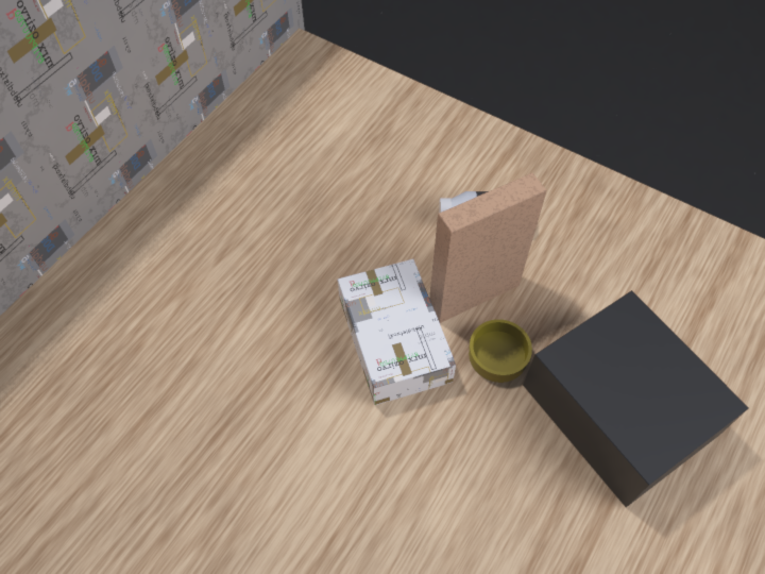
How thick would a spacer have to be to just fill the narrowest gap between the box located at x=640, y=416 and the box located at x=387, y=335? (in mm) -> 77 millimetres
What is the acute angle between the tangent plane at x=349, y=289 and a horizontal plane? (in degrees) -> 1 deg
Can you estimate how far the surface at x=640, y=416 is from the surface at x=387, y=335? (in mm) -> 269 millimetres
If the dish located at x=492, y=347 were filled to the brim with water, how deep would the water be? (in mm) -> 20 millimetres
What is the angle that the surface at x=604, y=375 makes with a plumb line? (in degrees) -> 90 deg
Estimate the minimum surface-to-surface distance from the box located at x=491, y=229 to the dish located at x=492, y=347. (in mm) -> 32 millimetres
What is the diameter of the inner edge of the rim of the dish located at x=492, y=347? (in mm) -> 61 millimetres
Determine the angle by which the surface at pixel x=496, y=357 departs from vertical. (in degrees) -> 90 deg
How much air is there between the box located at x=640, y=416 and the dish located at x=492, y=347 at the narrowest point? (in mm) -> 10 millimetres
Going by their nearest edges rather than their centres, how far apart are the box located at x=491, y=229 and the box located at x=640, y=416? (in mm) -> 102 millimetres
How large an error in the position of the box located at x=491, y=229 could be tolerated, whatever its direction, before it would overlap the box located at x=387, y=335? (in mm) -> 6 millimetres
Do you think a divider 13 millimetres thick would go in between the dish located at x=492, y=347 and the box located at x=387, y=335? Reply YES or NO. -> YES
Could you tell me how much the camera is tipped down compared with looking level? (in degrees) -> 59 deg
